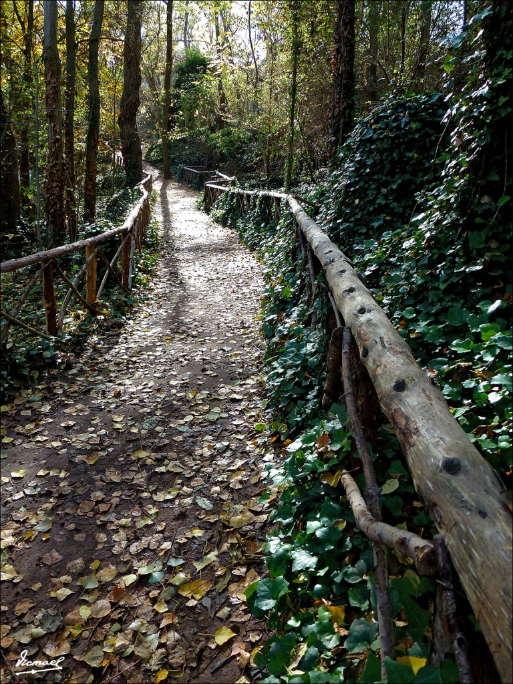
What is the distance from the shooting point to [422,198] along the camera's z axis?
15.2 ft

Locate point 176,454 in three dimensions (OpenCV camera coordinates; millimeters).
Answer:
(-686, 967, 3812)

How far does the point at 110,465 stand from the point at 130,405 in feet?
3.13

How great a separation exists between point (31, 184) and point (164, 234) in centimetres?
476

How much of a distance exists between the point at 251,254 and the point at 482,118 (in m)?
7.37

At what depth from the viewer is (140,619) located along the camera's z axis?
2465 mm

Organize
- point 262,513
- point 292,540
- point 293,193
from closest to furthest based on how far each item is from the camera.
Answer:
1. point 292,540
2. point 262,513
3. point 293,193

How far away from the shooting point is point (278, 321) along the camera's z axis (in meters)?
5.66

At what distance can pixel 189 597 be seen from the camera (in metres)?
2.55

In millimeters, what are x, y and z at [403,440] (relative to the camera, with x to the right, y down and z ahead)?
(610, 410, 1847)

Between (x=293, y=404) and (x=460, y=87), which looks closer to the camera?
(x=293, y=404)

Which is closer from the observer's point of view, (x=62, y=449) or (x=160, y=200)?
(x=62, y=449)

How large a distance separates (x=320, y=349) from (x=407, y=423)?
81.5 inches

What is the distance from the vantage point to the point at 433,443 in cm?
168

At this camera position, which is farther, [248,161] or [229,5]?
[248,161]

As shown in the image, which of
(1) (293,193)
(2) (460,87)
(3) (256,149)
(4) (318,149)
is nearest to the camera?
(2) (460,87)

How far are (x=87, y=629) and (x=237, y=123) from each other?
17685mm

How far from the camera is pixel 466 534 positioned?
1.33 metres

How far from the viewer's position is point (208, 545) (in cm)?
290

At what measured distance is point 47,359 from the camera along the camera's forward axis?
509 centimetres

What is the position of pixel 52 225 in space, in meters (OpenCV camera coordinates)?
(-4.35, -2.49, 9.46)

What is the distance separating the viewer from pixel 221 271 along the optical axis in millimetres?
9391

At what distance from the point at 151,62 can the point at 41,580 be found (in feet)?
127
